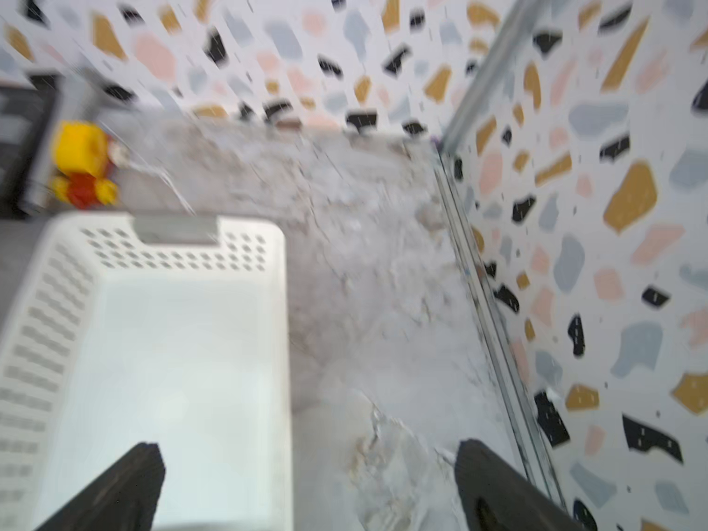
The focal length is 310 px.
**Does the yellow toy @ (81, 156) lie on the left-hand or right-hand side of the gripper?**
left

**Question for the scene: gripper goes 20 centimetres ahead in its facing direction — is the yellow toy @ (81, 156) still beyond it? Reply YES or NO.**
YES

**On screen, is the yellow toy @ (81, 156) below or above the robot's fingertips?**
above

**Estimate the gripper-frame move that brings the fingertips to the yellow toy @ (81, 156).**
left 25.7 centimetres, up 4.6 centimetres and forward 30.5 centimetres

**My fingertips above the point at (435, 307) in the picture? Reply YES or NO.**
NO

